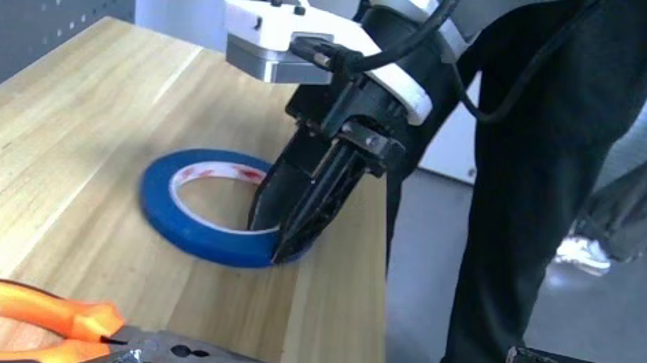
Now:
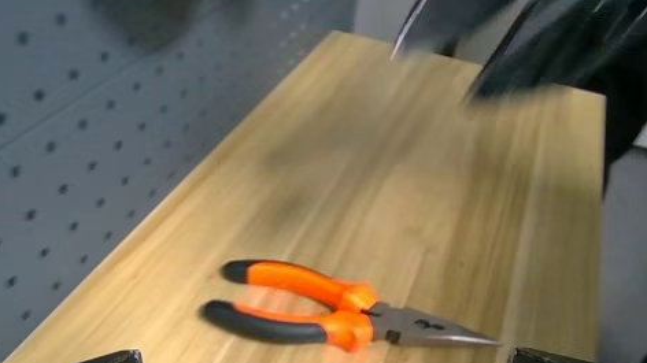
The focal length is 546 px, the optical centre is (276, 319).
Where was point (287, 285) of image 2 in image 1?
[1, 310]
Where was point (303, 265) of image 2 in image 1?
[29, 282]
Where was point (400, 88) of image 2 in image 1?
[179, 82]
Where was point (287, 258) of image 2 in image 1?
[9, 274]
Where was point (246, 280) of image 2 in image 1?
out of view
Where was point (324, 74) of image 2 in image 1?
[88, 60]
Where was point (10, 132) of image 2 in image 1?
out of view
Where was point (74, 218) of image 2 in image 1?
out of view
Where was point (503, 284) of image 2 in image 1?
[285, 297]
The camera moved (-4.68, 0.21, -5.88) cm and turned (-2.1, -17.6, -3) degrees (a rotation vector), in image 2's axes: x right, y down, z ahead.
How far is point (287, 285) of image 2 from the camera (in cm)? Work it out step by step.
In image 1: (1, 310)
Lens distortion: small
Without the rotation = (1, 310) rotated by (2.1, 17.6, 3) degrees = (189, 283)
Parallax in x = 189 − 287 = -98 px
Pixels from centre = 189 − 276 = -87 px
Depth = (focal length × move right − pixels from centre × move ahead) ÷ parallax = (546 × (-4.68) − (-87) × (-5.88)) ÷ (-98) = (-2555.28 − 511.56) ÷ (-98) = -3066.84 ÷ (-98) = 31.3 cm
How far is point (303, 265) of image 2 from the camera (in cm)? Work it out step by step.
In image 1: (29, 282)
Lens distortion: small
Without the rotation = (29, 282) rotated by (2.1, 17.6, 3) degrees = (213, 258)
Parallax in x = 213 − 303 = -90 px
Pixels from centre = 213 − 276 = -63 px
Depth = (focal length × move right − pixels from centre × move ahead) ÷ parallax = (546 × (-4.68) − (-63) × (-5.88)) ÷ (-90) = (-2555.28 − 370.44) ÷ (-90) = -2925.72 ÷ (-90) = 32.5 cm
